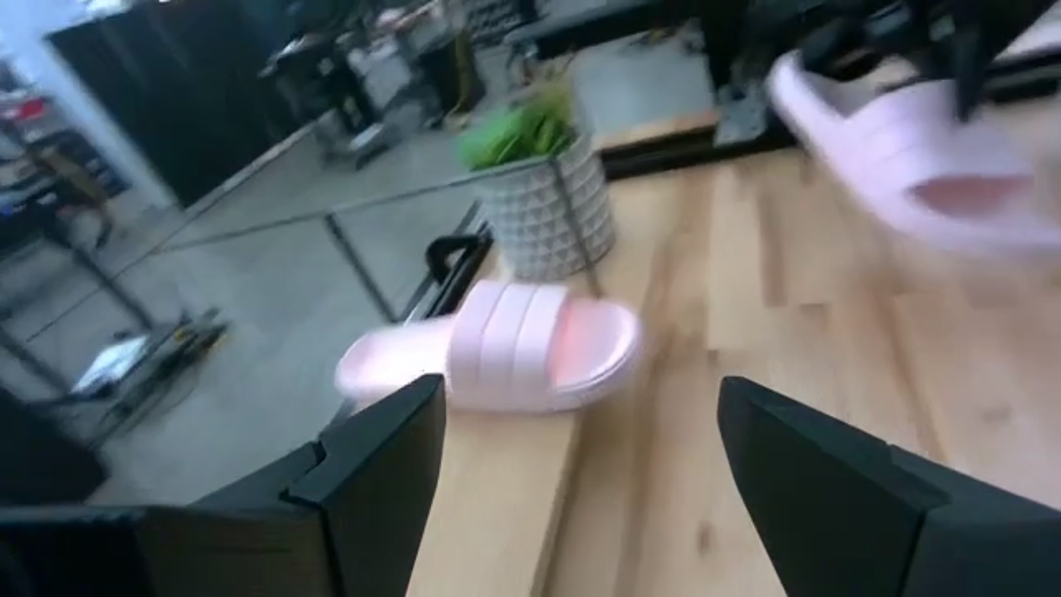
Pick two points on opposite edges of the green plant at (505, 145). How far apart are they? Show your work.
Real span ~ 11.8 cm
Edges: (468, 167), (570, 108)
Span in pixels = sqrt((570 - 468)**2 + (167 - 108)**2) = 118 px
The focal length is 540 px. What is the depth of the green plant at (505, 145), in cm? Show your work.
Distance = focal length * real span / span in pixels = 540 * 11.8 / 118 = 54.0 cm
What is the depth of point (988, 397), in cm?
32.0
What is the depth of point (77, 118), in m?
4.279
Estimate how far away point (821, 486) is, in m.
0.074
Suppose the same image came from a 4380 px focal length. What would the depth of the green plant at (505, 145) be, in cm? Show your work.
Distance = focal length * real span / span in pixels = 4380 * 11.8 / 118 = 438.0 cm
